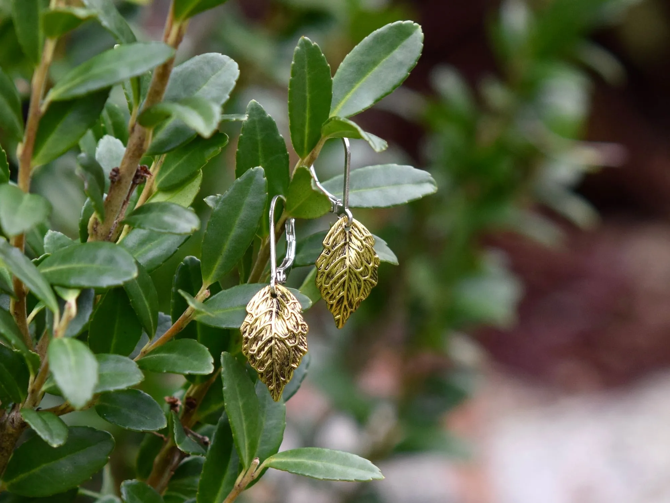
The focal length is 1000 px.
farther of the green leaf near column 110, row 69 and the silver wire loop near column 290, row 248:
The silver wire loop.
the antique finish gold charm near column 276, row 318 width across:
1 cm.
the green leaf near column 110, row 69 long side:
2 cm.
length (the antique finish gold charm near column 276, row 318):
4 cm.
